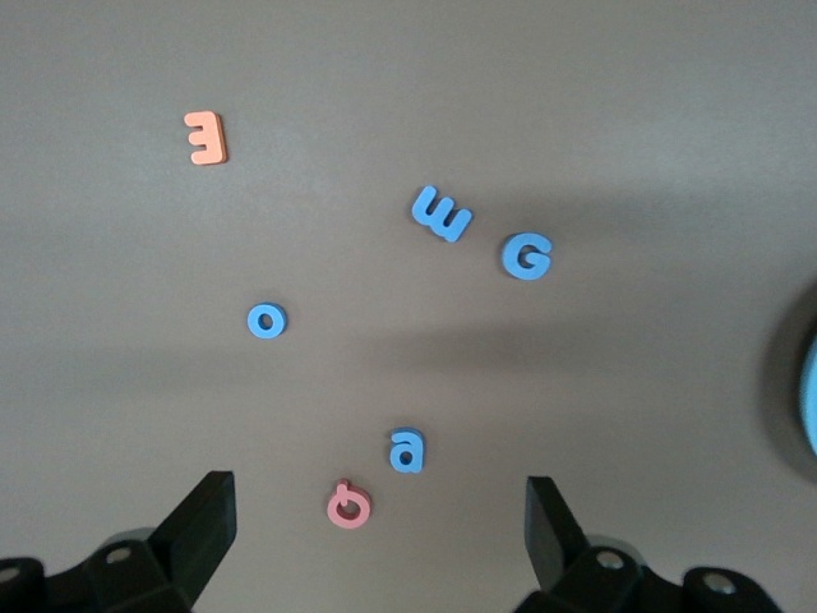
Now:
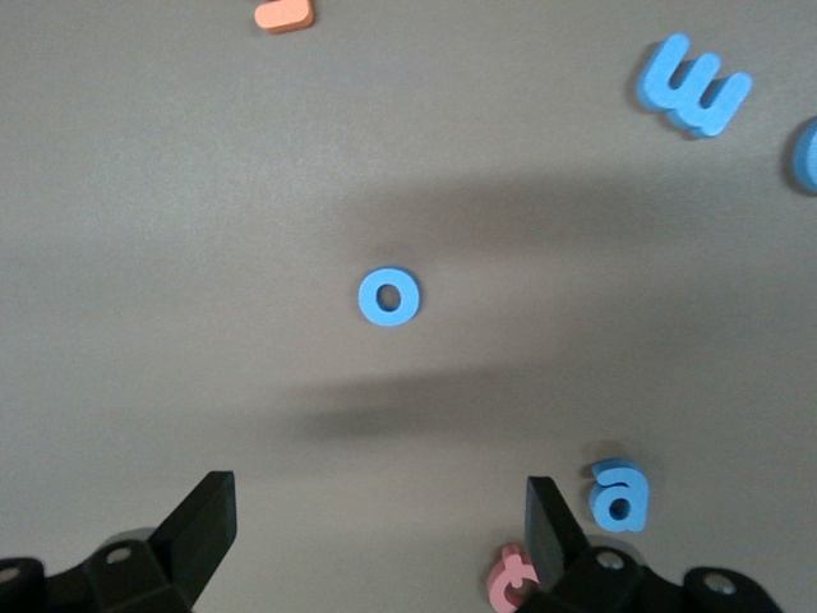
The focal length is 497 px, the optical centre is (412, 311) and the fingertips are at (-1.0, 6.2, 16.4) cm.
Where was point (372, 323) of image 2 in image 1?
[254, 336]
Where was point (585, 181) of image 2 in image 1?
[384, 262]
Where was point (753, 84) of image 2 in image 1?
[472, 215]
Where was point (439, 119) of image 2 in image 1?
[300, 219]
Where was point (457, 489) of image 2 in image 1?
[308, 441]
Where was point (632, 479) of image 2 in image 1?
[413, 440]
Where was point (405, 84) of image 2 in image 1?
[280, 198]
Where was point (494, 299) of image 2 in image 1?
[330, 328]
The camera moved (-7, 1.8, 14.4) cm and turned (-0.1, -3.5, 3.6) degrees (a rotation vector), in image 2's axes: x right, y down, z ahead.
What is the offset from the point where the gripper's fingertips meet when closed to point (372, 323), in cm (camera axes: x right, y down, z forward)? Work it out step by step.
Same point in image 1: (254, 336)
Lens distortion: small
Without the rotation = (254, 336) rotated by (0.1, 3.5, -3.6) degrees = (289, 343)
Disparity in x = 289 − 372 = -83 px
Pixels from centre = 289 − 412 = -123 px
Depth = (focal length × move right − pixels from centre × move ahead) / disparity = (497 × (-7) − (-123) × 14.4) / (-83) = (-3479 − (-1771.2)) / (-83) = -1707.8 / (-83) = 20.6 cm
Right of the camera = (x − centre x) × depth / focal length = (372 − 412) × 20.6 / 497 = -1.7 cm
Down from the camera = (y − centre y) × depth / focal length = (323 − 311) × 20.6 / 497 = 0.5 cm
Offset = (right, down, depth) − fingertips = (-1.7, 0.5, 20.6) − (-1.0, 6.2, 16.4) = (-0.7, -5.7, 4.2) cm
Between the fingers? no
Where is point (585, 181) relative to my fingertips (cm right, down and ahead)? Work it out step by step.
Same point in image 1: (384, 262)
Lens distortion: small
Without the rotation = (384, 262) rotated by (0.1, 3.5, -3.6) degrees = (411, 262)
Disparity in x = 411 − 585 = -174 px
Pixels from centre = 411 − 412 = -1 px
Depth = (focal length × move right − pixels from centre × move ahead) / disparity = (497 × (-7) − (-1) × 14.4) / (-174) = (-3479 − (-14.4)) / (-174) = -3464.6 / (-174) = 19.9 cm
Right of the camera = (x − centre x) × depth / focal length = (585 − 412) × 19.9 / 497 = 6.9 cm
Down from the camera = (y − centre y) × depth / focal length = (181 − 311) × 19.9 / 497 = -5.2 cm
Offset = (right, down, depth) − fingertips = (6.9, -5.2, 19.9) − (-1.0, 6.2, 16.4) = (7.9, -11.4, 3.5) cm
Between the fingers? no
